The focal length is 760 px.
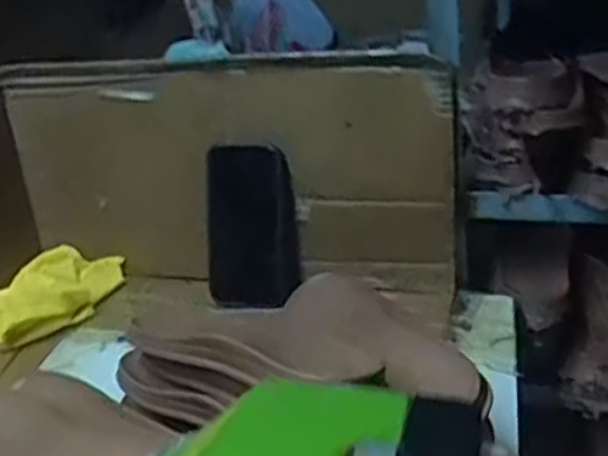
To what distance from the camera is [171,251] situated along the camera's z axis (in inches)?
35.97

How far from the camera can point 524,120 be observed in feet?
2.333

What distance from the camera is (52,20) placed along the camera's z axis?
37.36 inches

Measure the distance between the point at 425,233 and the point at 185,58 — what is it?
30.4cm

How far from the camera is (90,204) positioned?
2.954 ft

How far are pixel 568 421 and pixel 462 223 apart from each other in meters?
0.260

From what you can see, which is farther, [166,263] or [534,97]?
[166,263]

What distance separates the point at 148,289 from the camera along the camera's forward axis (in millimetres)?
852

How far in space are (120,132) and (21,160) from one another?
0.437 feet

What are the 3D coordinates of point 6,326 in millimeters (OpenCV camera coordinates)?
(-294, 98, 766)

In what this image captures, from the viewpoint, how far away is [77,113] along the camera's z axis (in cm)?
83.8

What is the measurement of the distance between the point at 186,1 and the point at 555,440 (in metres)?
1.080

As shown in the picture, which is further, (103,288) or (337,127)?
(103,288)

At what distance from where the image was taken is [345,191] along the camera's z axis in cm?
84.5

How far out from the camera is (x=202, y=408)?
542 mm

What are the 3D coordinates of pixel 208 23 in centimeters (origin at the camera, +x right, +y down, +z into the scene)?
(-19.0, -40.5, 151.7)

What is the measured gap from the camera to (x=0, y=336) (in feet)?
2.525

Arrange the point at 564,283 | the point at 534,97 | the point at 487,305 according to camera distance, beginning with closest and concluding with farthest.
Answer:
the point at 534,97
the point at 487,305
the point at 564,283

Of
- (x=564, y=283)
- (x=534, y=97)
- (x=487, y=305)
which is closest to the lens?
(x=534, y=97)

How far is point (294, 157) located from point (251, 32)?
100.3 centimetres

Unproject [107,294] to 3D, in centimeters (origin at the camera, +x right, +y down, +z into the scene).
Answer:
(-22.2, 7.5, 87.0)

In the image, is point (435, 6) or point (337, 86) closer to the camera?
point (337, 86)

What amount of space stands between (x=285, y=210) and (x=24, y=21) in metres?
0.427
